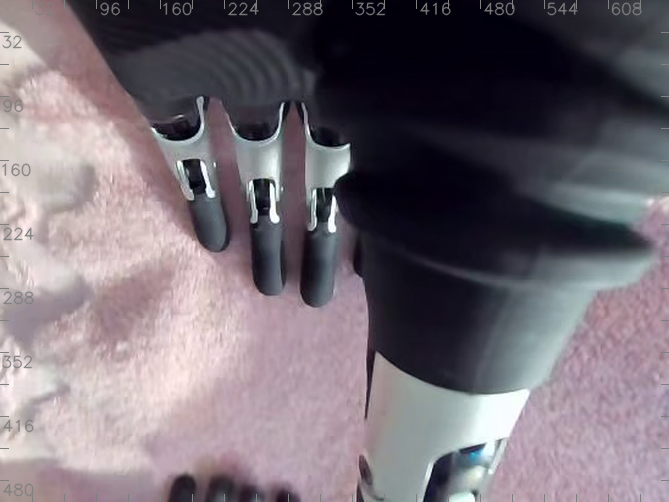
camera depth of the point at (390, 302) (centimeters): 8
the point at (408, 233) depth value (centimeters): 6
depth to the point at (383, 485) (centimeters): 9
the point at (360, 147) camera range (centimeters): 6
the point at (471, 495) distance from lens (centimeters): 8
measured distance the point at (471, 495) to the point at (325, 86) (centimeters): 9
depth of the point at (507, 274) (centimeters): 6
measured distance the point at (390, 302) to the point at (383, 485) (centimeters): 5
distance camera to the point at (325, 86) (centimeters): 7
